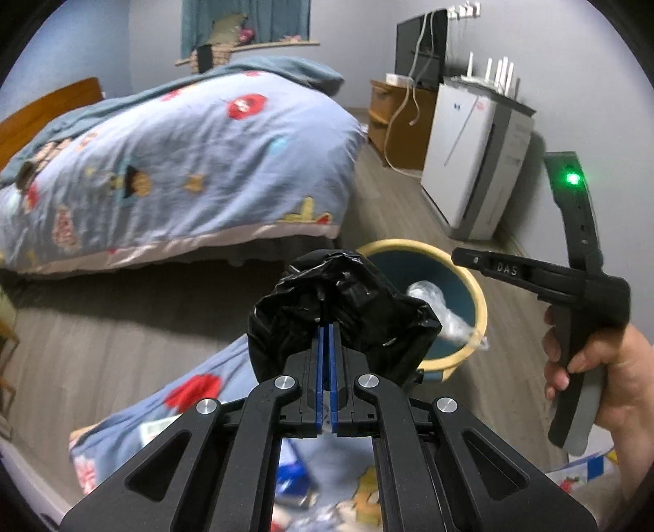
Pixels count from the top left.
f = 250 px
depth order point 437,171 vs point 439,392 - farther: point 437,171
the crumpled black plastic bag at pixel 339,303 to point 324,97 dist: 445mm
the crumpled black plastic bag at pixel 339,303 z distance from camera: 128mm
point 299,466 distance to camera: 194mm
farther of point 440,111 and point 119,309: point 440,111
